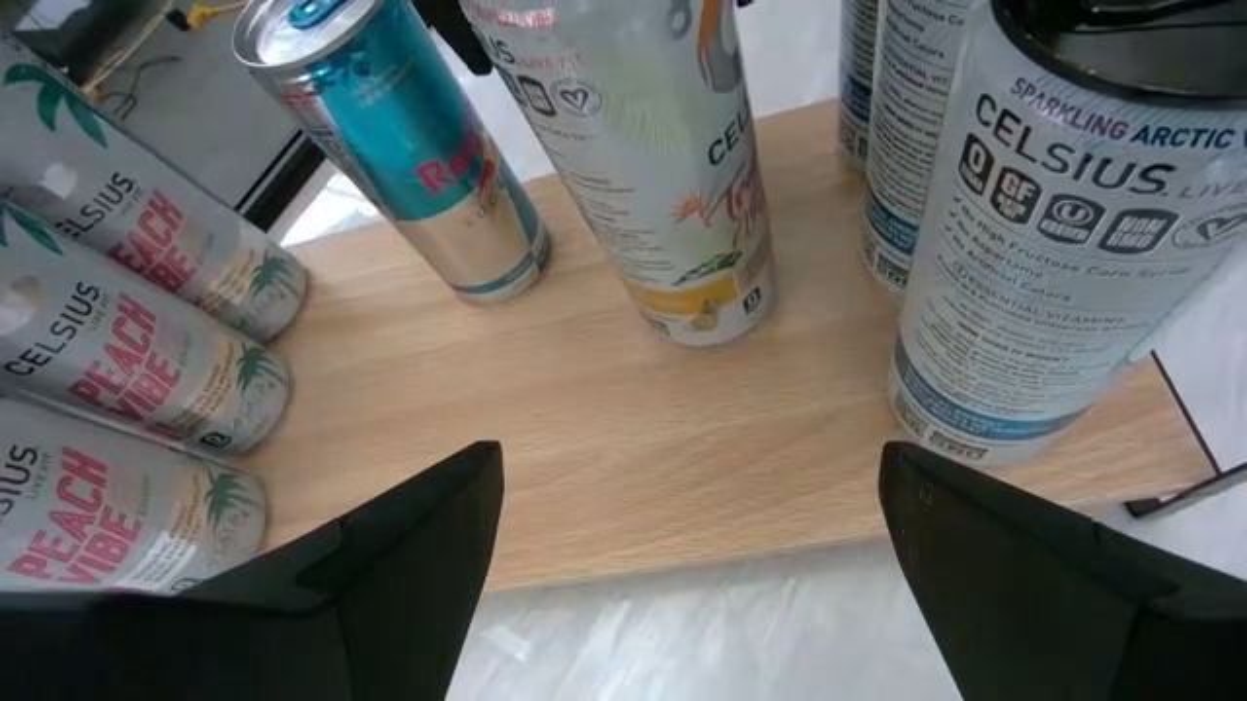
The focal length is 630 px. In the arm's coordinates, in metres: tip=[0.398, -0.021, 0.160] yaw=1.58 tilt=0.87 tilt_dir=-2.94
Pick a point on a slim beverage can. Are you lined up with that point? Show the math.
Slim beverage can: pixel (620, 71)
Where the gripper would land, going straight down: (750, 601)
Error right in the picture ≈ -0.008 m
Error up in the picture ≈ 0.084 m
Picture right, in the arm's axes = (cos(yaw), sin(yaw)) = (cos(1.58), sin(1.58)) = (-0.009, 1.000)
Picture up, in the arm's axes = (-sin(yaw), cos(yaw)) = (-1.000, -0.009)
Move = error right * picture right + error up * picture up = -0.008 * (-0.009, 1.000) + 0.084 * (-1.000, -0.009) = (-0.084, -0.009) m
Goal = tip + move = (0.398, -0.021) + (-0.084, -0.009) = (0.314, -0.030) m
Distance to move = sqrt((-0.084)^2 + (-0.009)^2) = 0.084 m
Lined up (within 0.02 m)? 0.084 >= 0.02, so no
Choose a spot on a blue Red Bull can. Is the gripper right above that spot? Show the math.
Blue Red Bull can: pixel (340, 55)
Where the gripper would land, going straight down: (750, 601)
Error right in the picture ≈ -0.092 m
Error up in the picture ≈ 0.125 m
Picture right, in the arm's axes = (cos(yaw), sin(yaw)) = (cos(1.58), sin(1.58)) = (-0.009, 1.000)
Picture up, in the arm's axes = (-sin(yaw), cos(yaw)) = (-1.000, -0.009)
Move = error right * picture right + error up * picture up = -0.092 * (-0.009, 1.000) + 0.125 * (-1.000, -0.009) = (-0.124, -0.093) m
Goal = tip + move = (0.398, -0.021) + (-0.124, -0.093) = (0.274, -0.114) m
Distance to move = sqrt((-0.124)^2 + (-0.093)^2) = 0.155 m
Lined up (within 0.02 m)? 0.155 >= 0.02, so no
